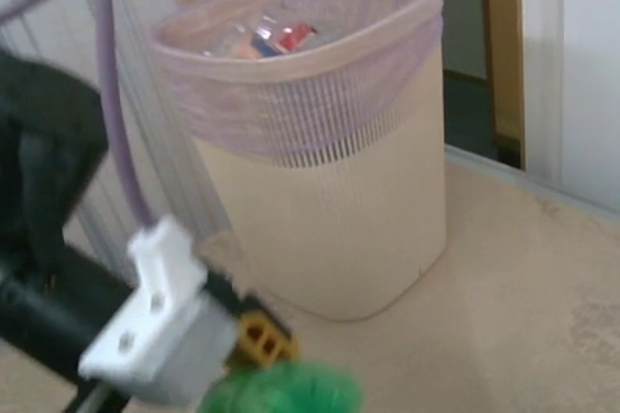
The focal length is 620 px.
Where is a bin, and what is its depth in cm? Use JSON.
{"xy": [318, 142], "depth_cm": 52.3}
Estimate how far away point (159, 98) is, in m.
0.80
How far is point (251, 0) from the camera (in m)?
0.67
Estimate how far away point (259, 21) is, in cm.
68.6
